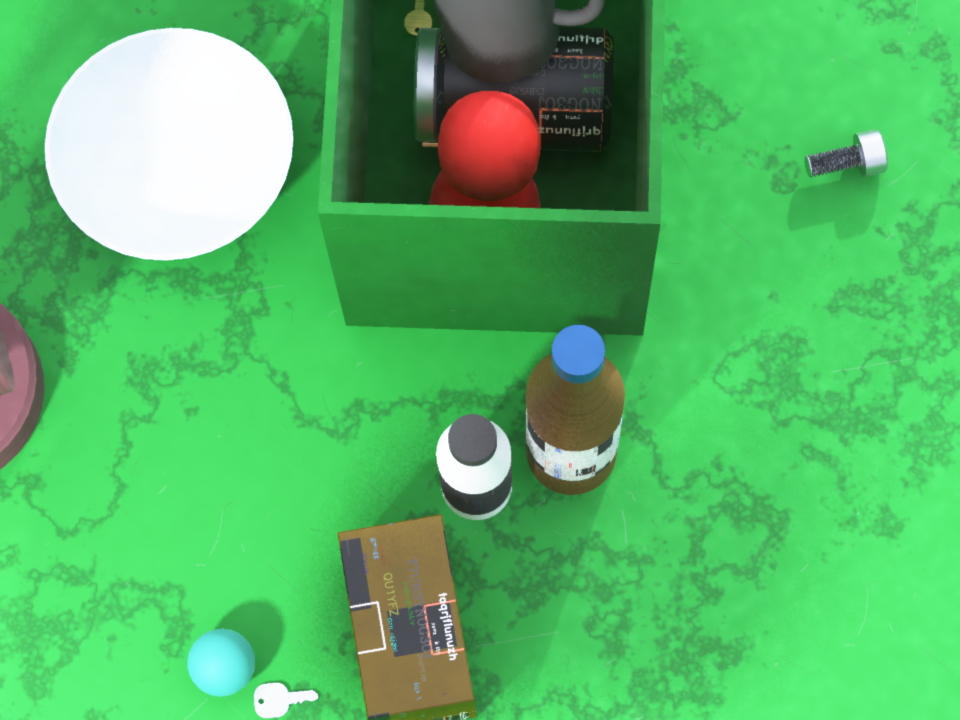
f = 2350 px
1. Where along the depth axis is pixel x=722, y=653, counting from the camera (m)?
1.52
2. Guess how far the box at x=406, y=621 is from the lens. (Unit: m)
1.45
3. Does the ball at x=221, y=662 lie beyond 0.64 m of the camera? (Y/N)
Y
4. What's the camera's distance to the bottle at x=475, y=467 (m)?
1.44
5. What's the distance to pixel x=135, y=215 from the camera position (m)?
1.60
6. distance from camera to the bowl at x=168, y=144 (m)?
1.62
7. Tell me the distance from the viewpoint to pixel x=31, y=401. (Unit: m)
1.54
